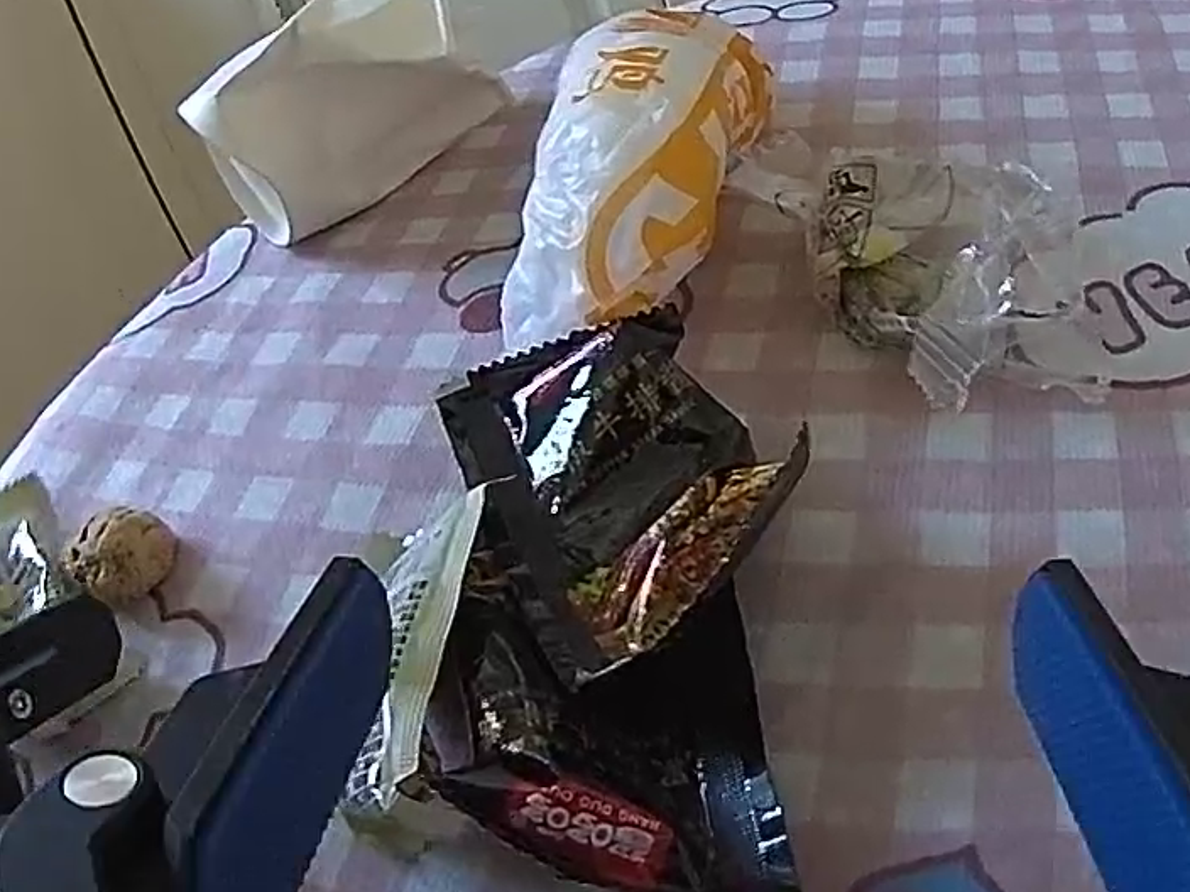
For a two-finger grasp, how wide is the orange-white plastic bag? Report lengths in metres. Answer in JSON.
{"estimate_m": 0.040}
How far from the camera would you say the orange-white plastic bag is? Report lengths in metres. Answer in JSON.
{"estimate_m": 0.200}
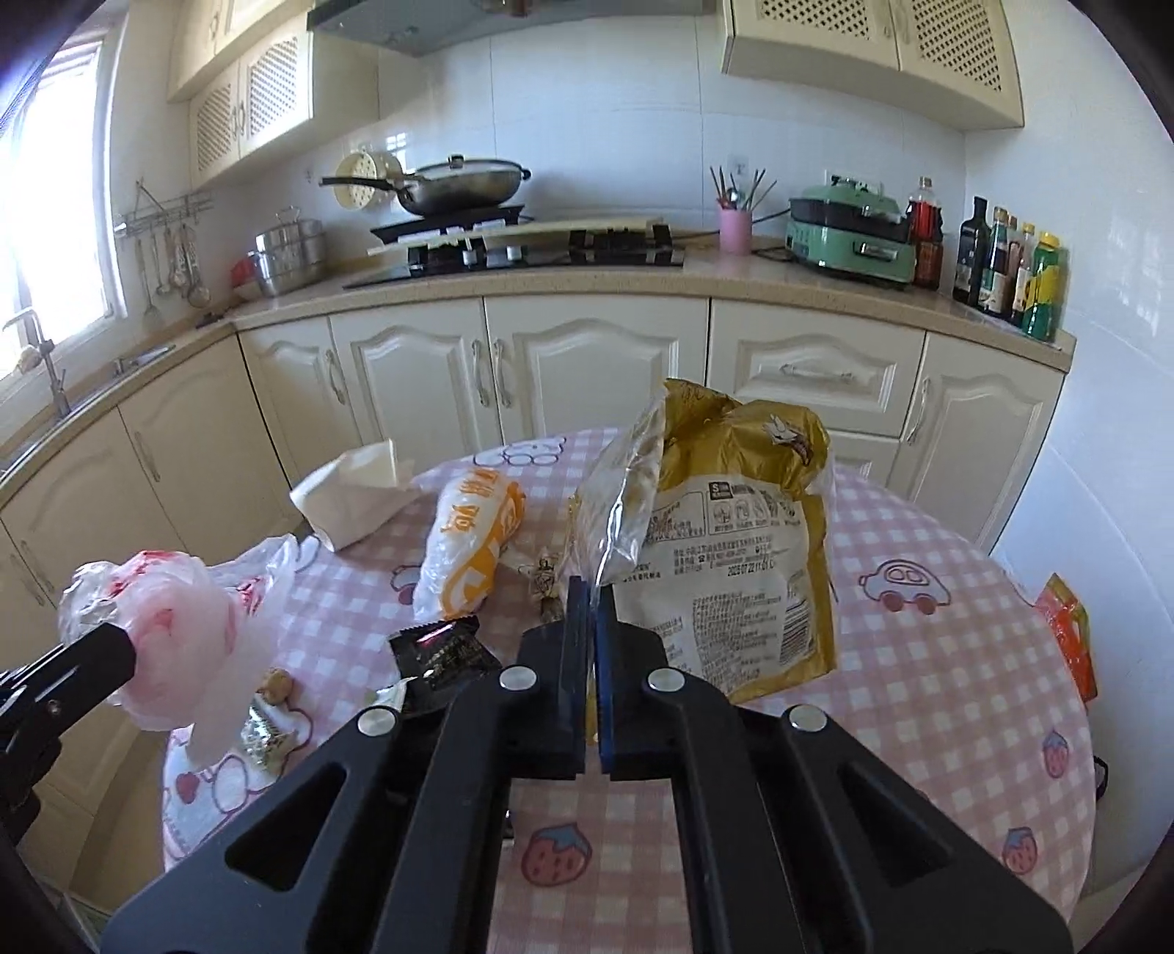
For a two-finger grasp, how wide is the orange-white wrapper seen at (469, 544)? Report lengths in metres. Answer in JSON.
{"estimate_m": 0.040}
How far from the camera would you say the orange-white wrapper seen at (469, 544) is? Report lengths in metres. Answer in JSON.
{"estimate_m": 0.225}
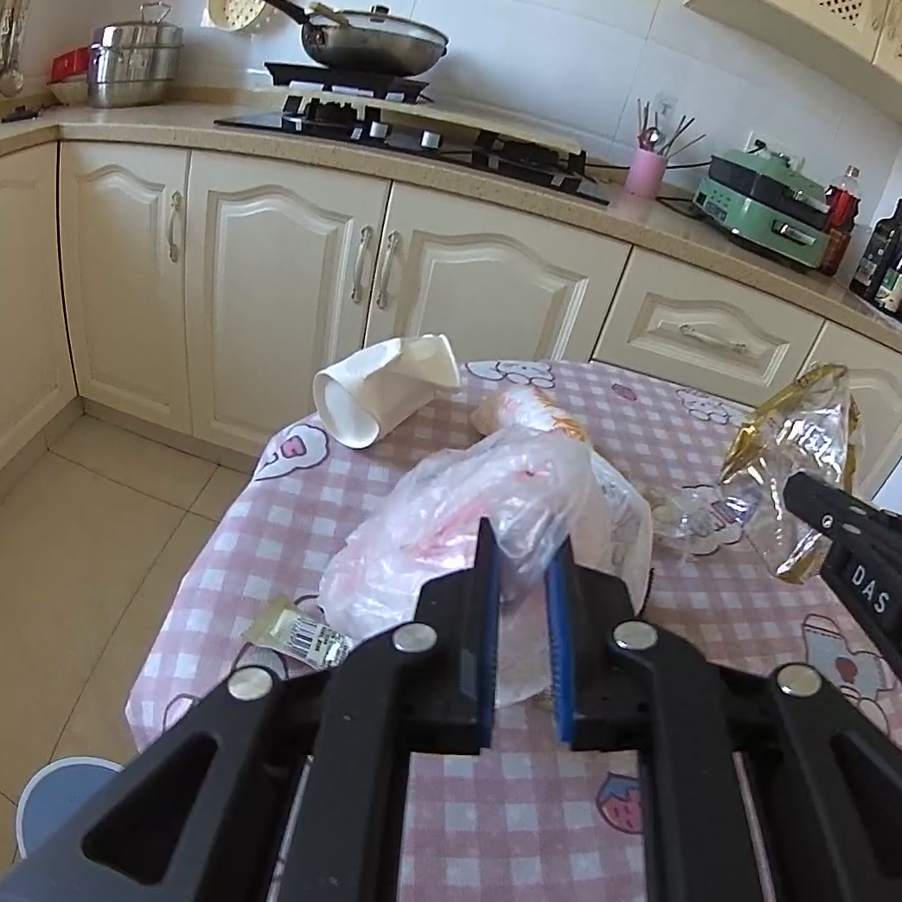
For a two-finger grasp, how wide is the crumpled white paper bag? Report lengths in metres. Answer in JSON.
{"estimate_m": 0.052}
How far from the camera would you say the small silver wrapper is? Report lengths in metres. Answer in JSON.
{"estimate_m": 0.208}
